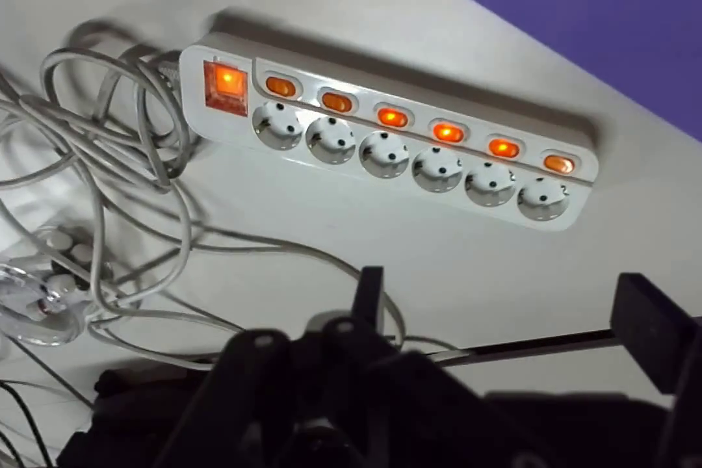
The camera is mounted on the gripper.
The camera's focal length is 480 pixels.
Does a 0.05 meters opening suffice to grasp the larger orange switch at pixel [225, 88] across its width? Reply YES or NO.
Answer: YES
